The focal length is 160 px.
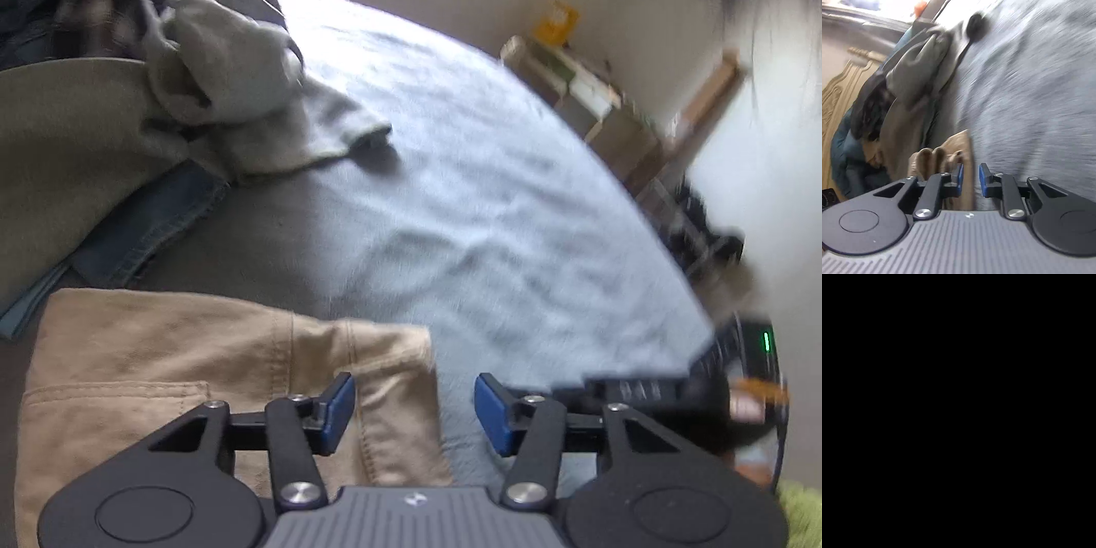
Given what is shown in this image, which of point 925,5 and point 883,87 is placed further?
point 925,5

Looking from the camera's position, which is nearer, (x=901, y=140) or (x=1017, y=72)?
(x=1017, y=72)

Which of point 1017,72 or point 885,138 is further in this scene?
point 885,138

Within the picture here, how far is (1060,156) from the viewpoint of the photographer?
0.346 ft

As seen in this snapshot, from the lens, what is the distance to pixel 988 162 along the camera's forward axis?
0.180 m

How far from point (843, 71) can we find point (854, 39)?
0.498 m

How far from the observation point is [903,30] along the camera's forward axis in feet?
4.513

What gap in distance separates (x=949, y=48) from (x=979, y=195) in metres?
0.386

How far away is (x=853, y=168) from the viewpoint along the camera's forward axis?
0.753 meters

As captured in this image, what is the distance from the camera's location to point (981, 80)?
0.238 metres

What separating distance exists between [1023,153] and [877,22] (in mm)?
2024

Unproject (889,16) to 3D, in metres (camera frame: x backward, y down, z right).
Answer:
(-1.312, -1.381, -0.851)

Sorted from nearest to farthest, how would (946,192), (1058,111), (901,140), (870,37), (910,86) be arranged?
(946,192) < (1058,111) < (910,86) < (901,140) < (870,37)

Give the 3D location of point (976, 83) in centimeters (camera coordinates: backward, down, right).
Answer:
(-24.6, -8.7, 2.9)

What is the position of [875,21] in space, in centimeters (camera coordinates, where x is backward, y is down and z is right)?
(-126.6, -130.3, -99.5)

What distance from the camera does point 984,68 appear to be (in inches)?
9.35

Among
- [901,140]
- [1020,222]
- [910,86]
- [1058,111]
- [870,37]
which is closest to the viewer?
[1020,222]

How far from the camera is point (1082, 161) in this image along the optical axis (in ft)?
0.287

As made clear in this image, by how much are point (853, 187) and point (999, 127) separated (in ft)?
3.060

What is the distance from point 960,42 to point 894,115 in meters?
0.258

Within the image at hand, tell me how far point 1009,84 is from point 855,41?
6.189 ft

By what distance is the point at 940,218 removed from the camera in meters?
0.058

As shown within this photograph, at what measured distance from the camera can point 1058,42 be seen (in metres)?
0.123
